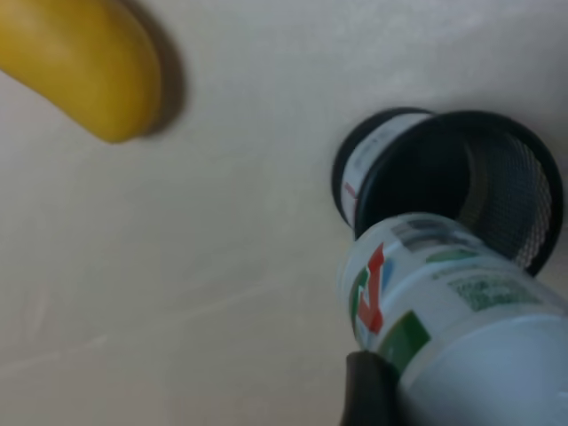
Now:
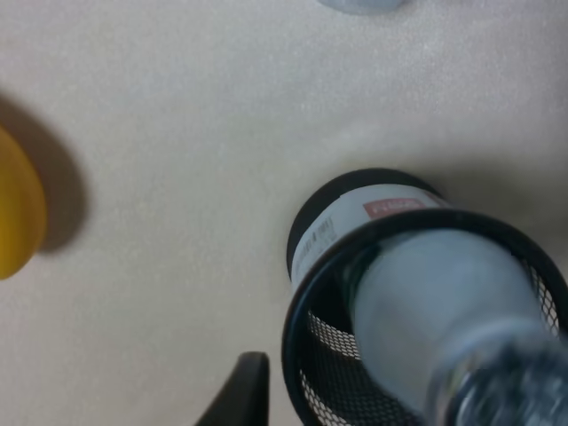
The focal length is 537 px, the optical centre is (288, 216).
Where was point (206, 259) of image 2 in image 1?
[270, 160]
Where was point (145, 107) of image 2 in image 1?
[248, 28]
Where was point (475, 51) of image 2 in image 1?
[504, 31]
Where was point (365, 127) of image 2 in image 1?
[413, 74]
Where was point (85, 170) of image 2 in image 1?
[190, 71]
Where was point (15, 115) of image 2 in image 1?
[145, 15]
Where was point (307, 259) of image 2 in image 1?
[370, 152]
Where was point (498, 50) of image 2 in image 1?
[520, 33]
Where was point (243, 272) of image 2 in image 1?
[297, 176]
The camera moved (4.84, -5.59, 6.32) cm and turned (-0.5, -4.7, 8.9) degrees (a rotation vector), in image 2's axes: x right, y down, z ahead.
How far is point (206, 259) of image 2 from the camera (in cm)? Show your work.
Match in image 1: (270, 160)
Lens distortion: small
Without the rotation = (270, 160) rotated by (0.5, 4.7, -8.9) degrees = (305, 155)
Parallax in y = 155 - 259 = -104 px
Pixels from centre = 155 - 216 = -61 px
Depth = (focal length × move down - pixels from centre × move ahead) / parallax = (537 × (-5.59) - (-61) × 6.32) / (-104) = (-3001.83 - (-385.52)) / (-104) = -2616.31 / (-104) = 25.2 cm
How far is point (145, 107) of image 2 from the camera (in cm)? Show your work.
Match in image 1: (248, 28)
Lens distortion: small
Without the rotation = (248, 28) rotated by (0.5, 4.7, -8.9) degrees = (263, 29)
Parallax in x = 263 - 145 = 118 px
Pixels from centre = 263 - 288 = -25 px
Depth = (focal length × move right - pixels from centre × move ahead) / parallax = (537 × 4.84 - (-25) × 6.32) / 118 = (2599.08 - (-158)) / 118 = 2757.08 / 118 = 23.4 cm
